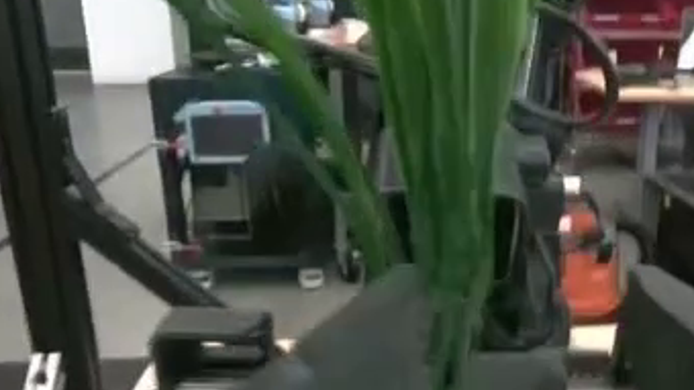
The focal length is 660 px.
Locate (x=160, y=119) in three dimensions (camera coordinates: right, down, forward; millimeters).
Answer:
(-663, -277, 2549)

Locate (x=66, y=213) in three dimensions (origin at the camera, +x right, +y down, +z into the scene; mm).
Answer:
(-196, 13, 513)

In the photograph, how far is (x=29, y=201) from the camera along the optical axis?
50.9 cm

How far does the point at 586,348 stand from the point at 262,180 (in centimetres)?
220.1

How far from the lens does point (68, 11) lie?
5.290 meters

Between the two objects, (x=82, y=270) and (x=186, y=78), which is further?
(x=186, y=78)

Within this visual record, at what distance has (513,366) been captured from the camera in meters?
0.197

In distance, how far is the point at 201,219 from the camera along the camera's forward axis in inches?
108.38

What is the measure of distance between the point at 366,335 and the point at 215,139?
2461 millimetres

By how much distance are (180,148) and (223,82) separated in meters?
0.295

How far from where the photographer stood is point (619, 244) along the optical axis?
2.230 metres

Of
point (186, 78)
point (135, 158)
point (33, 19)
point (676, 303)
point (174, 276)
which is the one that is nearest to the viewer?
point (676, 303)

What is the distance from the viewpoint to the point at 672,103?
2642 mm

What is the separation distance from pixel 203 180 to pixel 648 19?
2.695 metres

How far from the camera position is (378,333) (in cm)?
7.9

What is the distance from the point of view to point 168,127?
2.553 m

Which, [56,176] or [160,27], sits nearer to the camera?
[56,176]

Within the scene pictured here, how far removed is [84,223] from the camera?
51.5 centimetres

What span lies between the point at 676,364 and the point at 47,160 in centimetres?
49.1

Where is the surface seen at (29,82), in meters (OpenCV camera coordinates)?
(-0.210, -0.076, 0.486)

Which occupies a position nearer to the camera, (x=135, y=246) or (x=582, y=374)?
(x=135, y=246)

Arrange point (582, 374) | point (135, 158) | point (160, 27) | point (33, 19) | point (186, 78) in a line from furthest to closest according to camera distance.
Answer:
1. point (160, 27)
2. point (135, 158)
3. point (186, 78)
4. point (582, 374)
5. point (33, 19)

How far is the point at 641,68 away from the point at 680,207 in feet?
3.940
